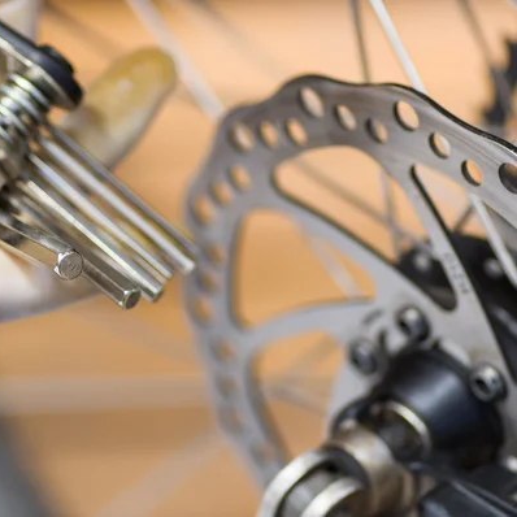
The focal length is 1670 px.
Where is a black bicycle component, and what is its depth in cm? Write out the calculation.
Position in the image: (430, 412)
Edges: (374, 389), (502, 443)
Size in the image = sqrt((502 - 374)^2 + (443 - 389)^2) = 139 px
Actual size ≈ 3.2 cm
Depth = focal length * actual size / size in the image = 1670 * 3.2 / 139 = 38.4 cm
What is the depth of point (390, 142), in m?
0.36
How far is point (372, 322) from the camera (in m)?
0.40
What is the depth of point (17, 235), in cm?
36.7
